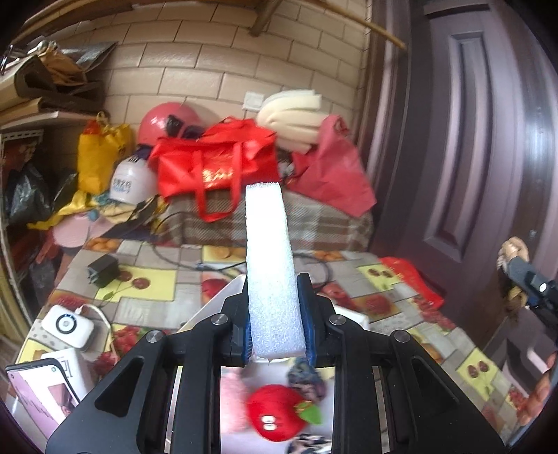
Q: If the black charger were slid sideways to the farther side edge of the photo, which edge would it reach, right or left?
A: right
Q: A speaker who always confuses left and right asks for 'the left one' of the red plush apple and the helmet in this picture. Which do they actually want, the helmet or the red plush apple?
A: the red plush apple
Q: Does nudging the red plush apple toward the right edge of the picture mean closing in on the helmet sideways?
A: no
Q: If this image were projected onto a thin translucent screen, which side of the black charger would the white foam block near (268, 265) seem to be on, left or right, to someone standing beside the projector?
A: right
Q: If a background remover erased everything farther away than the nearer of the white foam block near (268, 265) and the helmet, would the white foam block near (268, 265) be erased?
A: no
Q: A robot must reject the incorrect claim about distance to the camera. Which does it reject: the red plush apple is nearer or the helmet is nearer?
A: the helmet is nearer
